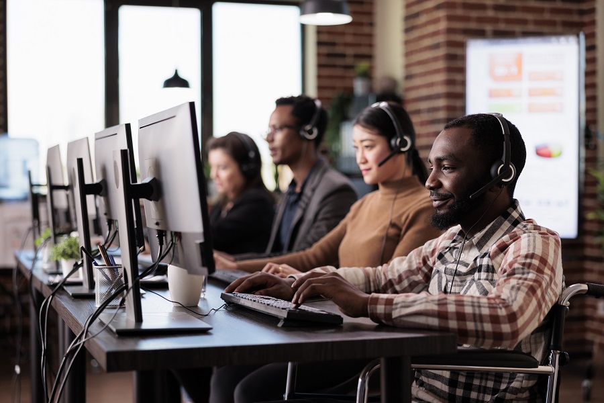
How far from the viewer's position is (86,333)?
1.34 meters

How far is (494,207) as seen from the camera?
5.38 ft

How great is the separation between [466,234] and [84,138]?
1192 millimetres

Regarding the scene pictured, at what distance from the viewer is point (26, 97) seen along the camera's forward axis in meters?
5.23

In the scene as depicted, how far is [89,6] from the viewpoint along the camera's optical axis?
17.4 ft

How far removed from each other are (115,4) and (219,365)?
4.67 metres

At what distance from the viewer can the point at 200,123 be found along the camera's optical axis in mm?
5500

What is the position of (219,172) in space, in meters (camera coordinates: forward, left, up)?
(3.55, 0.40, 0.14)

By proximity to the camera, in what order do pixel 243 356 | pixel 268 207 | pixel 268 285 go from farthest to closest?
1. pixel 268 207
2. pixel 268 285
3. pixel 243 356

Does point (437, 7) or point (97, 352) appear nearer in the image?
point (97, 352)

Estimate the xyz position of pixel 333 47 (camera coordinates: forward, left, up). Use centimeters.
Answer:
(561, -24, 117)

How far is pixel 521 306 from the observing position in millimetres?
1321

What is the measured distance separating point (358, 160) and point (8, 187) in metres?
3.25

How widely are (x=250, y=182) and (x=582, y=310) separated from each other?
2.34m

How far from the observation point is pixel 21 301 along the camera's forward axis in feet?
16.3

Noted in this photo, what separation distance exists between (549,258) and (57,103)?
4.52 meters

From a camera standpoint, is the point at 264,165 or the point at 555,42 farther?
the point at 264,165

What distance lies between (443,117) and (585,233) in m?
1.12

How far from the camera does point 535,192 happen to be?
13.5 feet

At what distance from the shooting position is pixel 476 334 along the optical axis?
132cm

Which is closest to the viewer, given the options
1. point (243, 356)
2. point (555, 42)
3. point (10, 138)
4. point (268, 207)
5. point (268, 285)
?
point (243, 356)

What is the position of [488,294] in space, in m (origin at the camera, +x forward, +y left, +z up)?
(1.51, -0.38, -0.19)

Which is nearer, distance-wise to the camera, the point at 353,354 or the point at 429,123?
the point at 353,354
